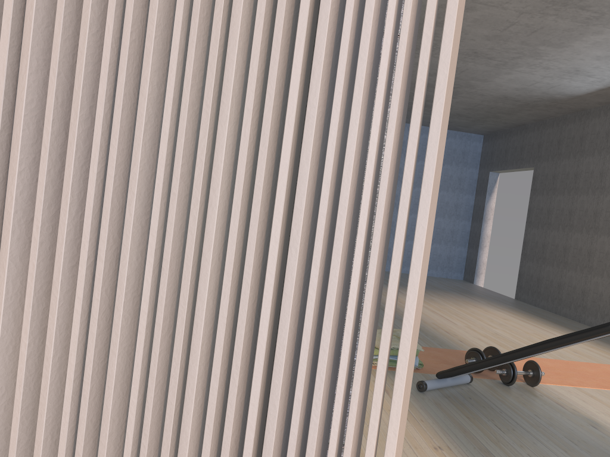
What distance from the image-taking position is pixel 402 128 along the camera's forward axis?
0.78 metres

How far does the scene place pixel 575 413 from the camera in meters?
3.13

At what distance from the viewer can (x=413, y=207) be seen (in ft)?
32.3

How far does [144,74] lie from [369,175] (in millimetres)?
330

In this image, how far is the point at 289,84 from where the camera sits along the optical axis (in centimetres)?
76

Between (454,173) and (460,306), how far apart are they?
152 inches

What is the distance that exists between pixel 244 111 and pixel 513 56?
5.29m

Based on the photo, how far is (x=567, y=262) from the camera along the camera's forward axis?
7030 millimetres

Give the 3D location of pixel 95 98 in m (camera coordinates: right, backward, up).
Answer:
(-0.28, -0.71, 0.17)

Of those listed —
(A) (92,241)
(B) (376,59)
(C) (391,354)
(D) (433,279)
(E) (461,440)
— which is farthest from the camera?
(D) (433,279)

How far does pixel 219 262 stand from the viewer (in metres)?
0.74

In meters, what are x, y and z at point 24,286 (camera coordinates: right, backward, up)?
(-0.38, -0.71, -0.08)

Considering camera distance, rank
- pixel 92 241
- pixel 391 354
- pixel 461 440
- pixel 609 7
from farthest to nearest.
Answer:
pixel 609 7, pixel 391 354, pixel 461 440, pixel 92 241

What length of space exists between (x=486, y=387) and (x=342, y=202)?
310 cm

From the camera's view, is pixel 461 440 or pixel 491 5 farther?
pixel 491 5

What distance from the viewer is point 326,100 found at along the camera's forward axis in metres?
0.75

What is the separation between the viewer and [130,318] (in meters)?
0.72

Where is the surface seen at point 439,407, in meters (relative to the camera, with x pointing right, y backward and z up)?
(0.74, -2.93, -1.00)

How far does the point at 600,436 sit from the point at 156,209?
2976mm

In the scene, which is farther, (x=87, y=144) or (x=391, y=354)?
(x=391, y=354)

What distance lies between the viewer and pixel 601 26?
4.28 metres

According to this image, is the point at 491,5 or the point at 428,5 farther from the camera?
the point at 491,5

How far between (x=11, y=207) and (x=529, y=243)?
8.23 m
